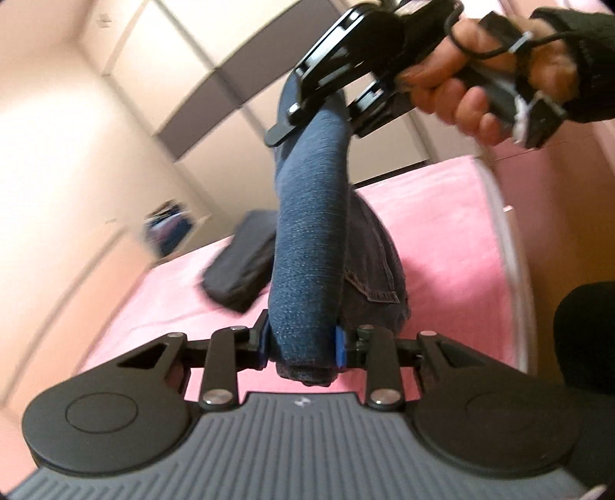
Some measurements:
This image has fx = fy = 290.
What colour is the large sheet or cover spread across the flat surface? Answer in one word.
Pink
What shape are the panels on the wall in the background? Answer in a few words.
Rectangular, with straight edges
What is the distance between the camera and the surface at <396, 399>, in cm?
~6.3 centimeters
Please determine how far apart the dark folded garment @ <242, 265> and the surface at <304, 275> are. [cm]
~63.8 centimeters
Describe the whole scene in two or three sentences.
A black gripper at the bottom of the view holds a blue denim garment, while a hand at the upper right holds another black gripping device to the top of it. Behind them is a pink-covered surface, probably a bed, with a dark grey cloth item lying on it. Pale and grey panels cover the wall in the background.
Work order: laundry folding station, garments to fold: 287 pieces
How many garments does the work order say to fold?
The work order says to fold 287 pieces.
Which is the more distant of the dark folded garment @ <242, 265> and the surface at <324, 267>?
the dark folded garment @ <242, 265>
